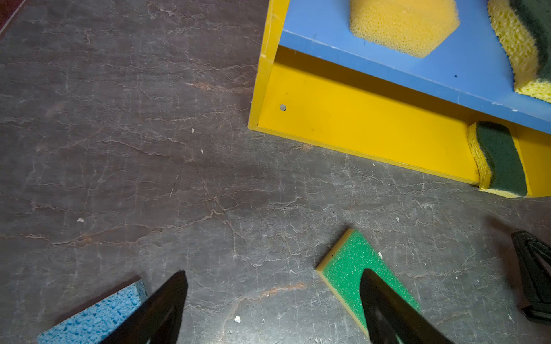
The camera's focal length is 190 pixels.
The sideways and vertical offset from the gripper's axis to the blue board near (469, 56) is 17.6 cm to the right and 9.5 cm up.
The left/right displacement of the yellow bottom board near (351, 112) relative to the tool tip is 11.8 cm to the right.
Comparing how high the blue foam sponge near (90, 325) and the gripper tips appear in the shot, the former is lower.
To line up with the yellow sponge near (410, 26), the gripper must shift right.
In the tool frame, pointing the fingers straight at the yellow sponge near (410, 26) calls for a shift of 9.6 cm to the right and 11.1 cm up.
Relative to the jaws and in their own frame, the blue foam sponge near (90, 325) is 16.0 cm to the left, 10.1 cm down and 3.1 cm forward.
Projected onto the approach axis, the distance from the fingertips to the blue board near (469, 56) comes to 13.5 cm.
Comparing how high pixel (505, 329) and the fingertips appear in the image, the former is lower.
